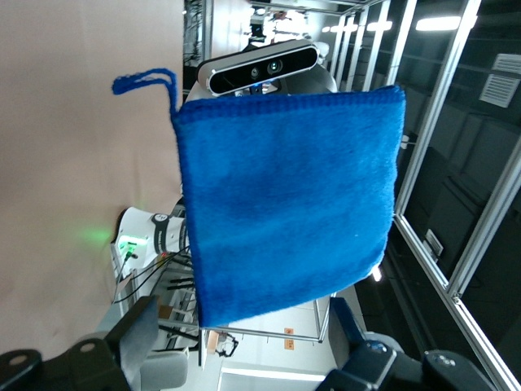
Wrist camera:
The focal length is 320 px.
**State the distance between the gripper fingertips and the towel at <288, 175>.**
Something like 8.1 cm.

